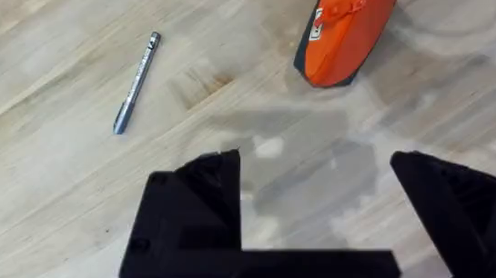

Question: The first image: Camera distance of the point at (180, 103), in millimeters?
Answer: 434

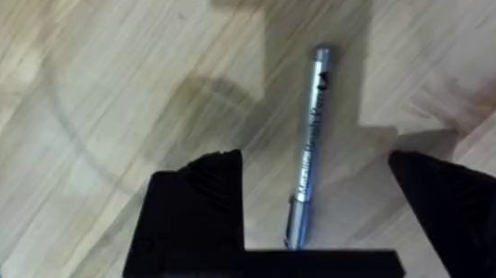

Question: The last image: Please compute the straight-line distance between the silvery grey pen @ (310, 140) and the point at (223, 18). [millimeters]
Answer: 87

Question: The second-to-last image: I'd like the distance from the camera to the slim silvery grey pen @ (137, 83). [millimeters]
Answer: 433

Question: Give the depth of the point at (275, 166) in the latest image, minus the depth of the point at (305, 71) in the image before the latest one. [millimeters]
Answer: -189

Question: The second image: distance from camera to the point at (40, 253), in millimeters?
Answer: 247

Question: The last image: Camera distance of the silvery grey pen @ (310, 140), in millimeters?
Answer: 204

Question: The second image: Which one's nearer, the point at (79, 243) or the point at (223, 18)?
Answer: point at (223, 18)

